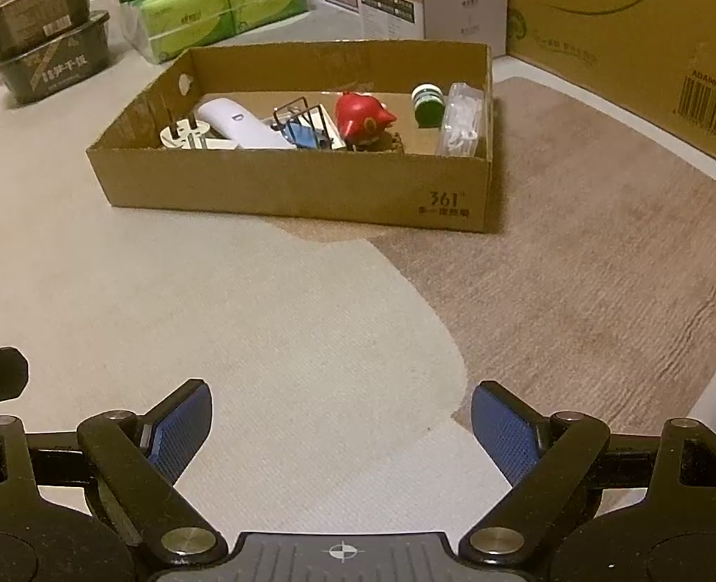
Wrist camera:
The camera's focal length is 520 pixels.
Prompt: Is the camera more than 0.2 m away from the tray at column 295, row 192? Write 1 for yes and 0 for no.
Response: 1

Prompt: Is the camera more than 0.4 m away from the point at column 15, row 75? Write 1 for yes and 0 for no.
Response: 1

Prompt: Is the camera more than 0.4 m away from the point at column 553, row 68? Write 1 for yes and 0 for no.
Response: 1

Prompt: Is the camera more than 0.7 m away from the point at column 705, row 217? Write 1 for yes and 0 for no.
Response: 0

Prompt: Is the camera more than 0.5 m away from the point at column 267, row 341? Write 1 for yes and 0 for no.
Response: 0

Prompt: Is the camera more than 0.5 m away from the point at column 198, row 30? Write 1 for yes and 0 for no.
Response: 1

